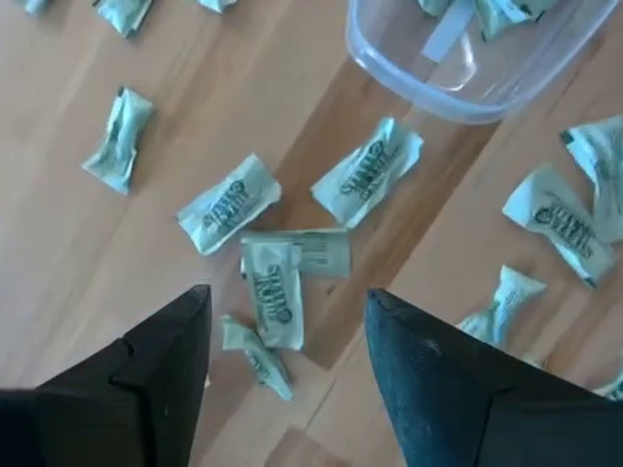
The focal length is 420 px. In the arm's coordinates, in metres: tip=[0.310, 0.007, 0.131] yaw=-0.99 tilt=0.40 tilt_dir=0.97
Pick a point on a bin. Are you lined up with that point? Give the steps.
Bin: at (473, 59)
Where the gripper would land: (311, 275)
Offset right in the picture: about 0.086 m
Offset up in the picture: about 0.115 m
Picture right, in the arm's axes = (cos(yaw), sin(yaw)) = (cos(-0.99), sin(-0.99)) = (0.549, -0.836)
Picture up, in the arm's axes = (-sin(yaw), cos(yaw)) = (0.836, 0.549)
Move = offset right * picture right + offset up * picture up = 0.086 * (0.549, -0.836) + 0.115 * (0.836, 0.549) = (0.143, -0.009) m
New position = tip + move = (0.310, 0.007) + (0.143, -0.009) = (0.453, -0.002) m
Distance to move = sqrt(0.143^2 + (-0.009)^2) = 0.143 m
Lined up (within 0.02 m)? 0.143 >= 0.02, so no
